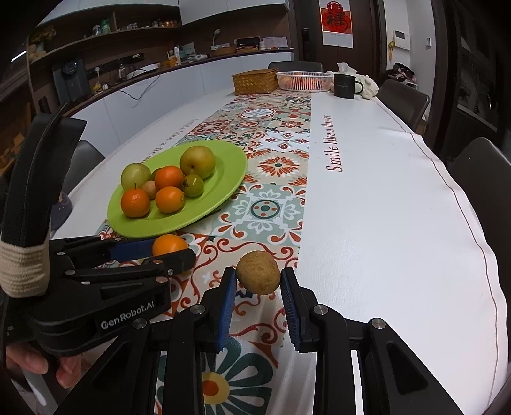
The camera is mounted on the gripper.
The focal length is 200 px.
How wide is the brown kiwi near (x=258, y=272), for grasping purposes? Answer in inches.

Approximately 0.9in.

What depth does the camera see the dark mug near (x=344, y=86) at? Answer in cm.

Its depth is about 55.7cm.

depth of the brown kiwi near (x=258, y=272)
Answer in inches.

Depth: 4.1in.

